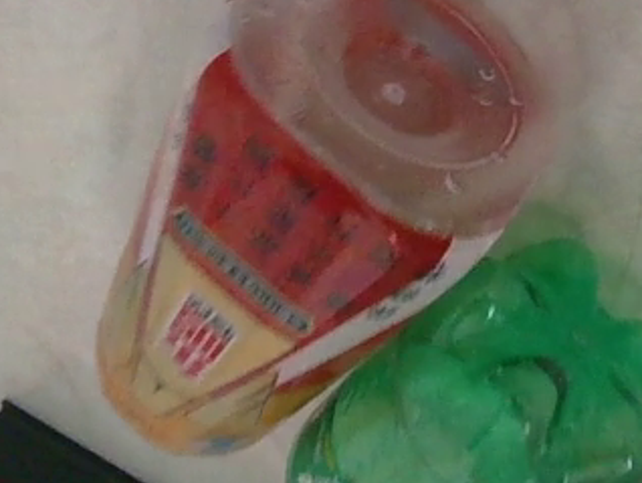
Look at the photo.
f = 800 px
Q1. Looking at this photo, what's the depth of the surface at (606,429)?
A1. About 16 centimetres

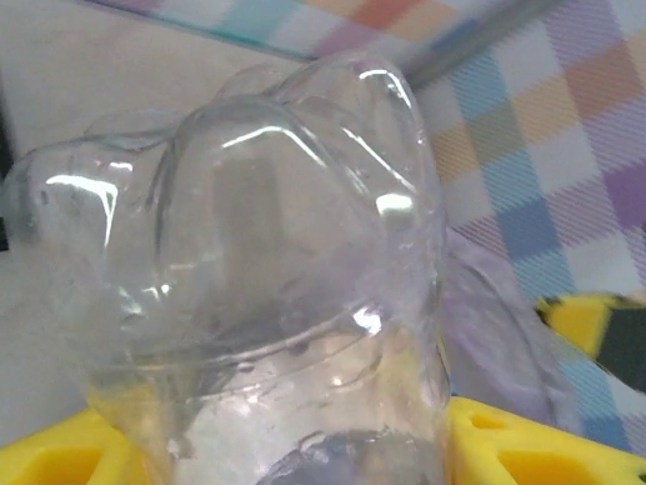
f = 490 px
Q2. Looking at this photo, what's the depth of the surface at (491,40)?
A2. About 83 centimetres

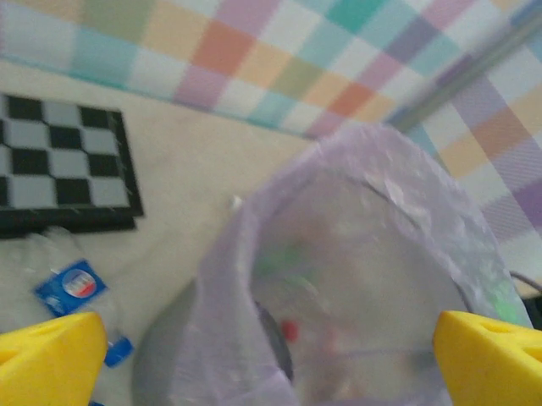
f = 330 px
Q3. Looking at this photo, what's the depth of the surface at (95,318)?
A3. About 9 centimetres

